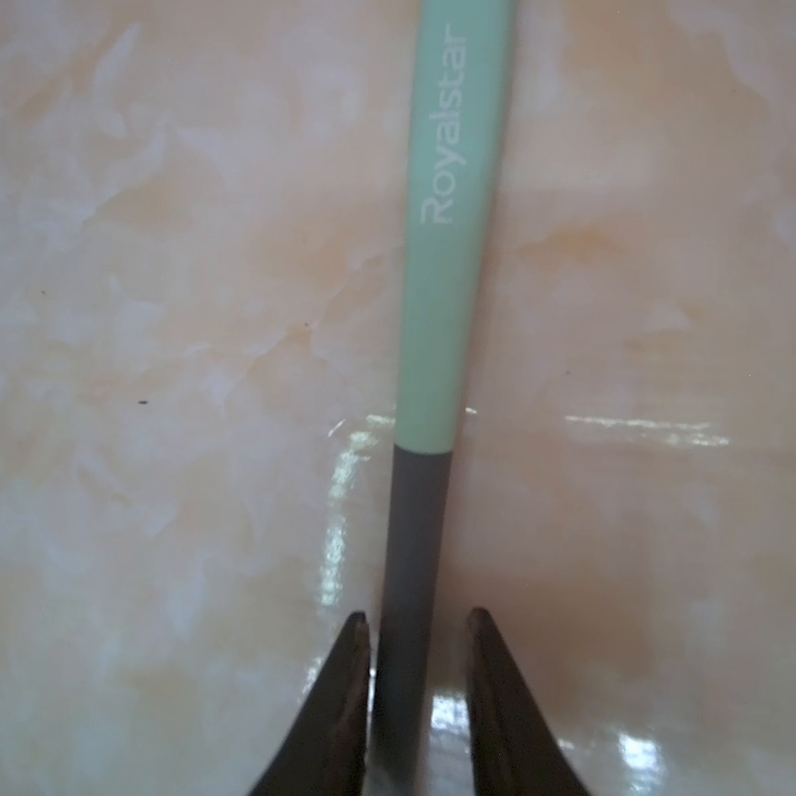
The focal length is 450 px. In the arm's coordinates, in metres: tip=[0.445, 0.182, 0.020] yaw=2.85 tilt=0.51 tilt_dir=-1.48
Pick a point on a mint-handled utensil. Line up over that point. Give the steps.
Mint-handled utensil: at (464, 28)
Where the gripper would land: (415, 637)
Error right in the image ≈ 0.011 m
Error up in the image ≈ 0.114 m
Image right, in the arm's axes = (cos(yaw), sin(yaw)) = (cos(2.85), sin(2.85)) = (-0.958, 0.287)
Image up, in the arm's axes = (-sin(yaw), cos(yaw)) = (-0.287, -0.958)
Move = error right · image right + error up · image up = 0.011 · (-0.958, 0.287) + 0.114 · (-0.287, -0.958) = (-0.043, -0.106) m
Goal = tip + move = (0.445, 0.182) + (-0.043, -0.106) = (0.402, 0.076) m
Distance to move = √((-0.043)² + (-0.106)²) = 0.114 m
Lined up already (within 0.02 m)? 0.114 ≥ 0.02, so no
